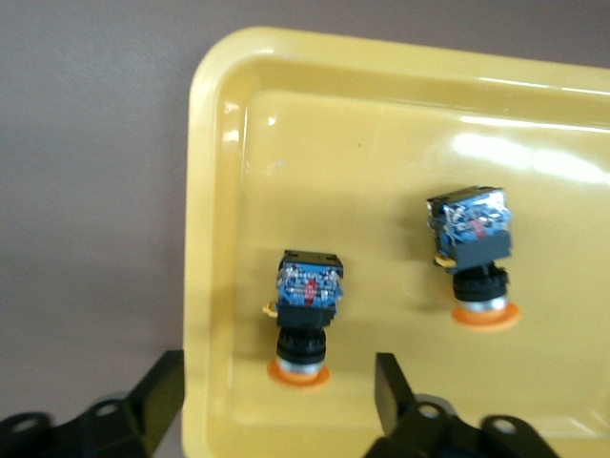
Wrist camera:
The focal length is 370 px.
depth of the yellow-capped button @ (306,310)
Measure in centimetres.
20.7cm

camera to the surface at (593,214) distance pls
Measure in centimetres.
23.7cm

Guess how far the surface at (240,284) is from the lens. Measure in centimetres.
23.2cm

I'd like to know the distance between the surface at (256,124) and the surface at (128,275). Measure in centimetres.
12.2cm

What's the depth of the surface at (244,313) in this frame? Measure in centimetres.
23.6cm

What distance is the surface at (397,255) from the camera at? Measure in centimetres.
23.5cm

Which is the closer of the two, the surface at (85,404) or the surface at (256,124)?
The surface at (256,124)

